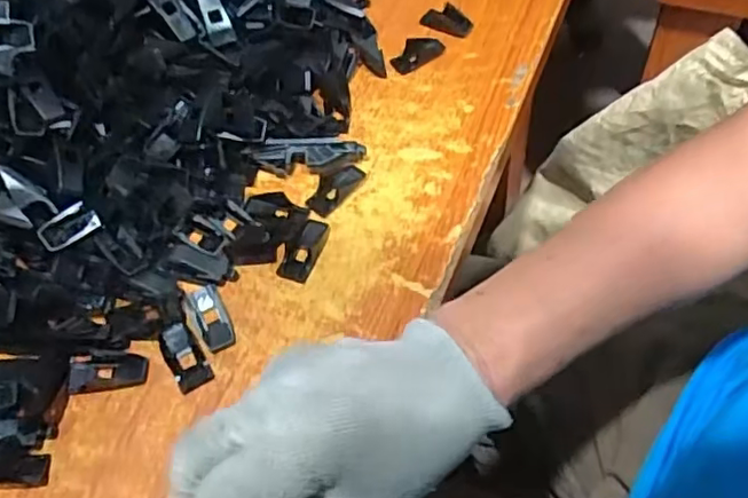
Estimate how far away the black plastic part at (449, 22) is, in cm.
52.0
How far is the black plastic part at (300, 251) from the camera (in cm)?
40.5
